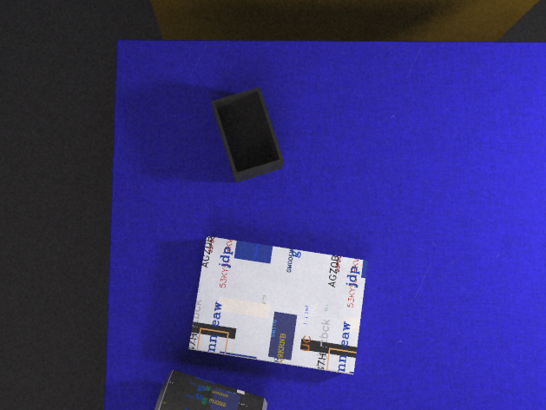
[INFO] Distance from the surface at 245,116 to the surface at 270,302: 0.218 metres
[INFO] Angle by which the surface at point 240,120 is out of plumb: 90°
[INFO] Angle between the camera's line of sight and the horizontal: 83°
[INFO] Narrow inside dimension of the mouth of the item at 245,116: 0.050 metres
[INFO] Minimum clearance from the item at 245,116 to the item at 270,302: 0.068 metres
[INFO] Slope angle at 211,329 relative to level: 0°
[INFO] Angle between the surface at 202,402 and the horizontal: 33°
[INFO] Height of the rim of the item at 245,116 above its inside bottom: 0.045 metres
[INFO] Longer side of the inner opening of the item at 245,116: 0.082 metres
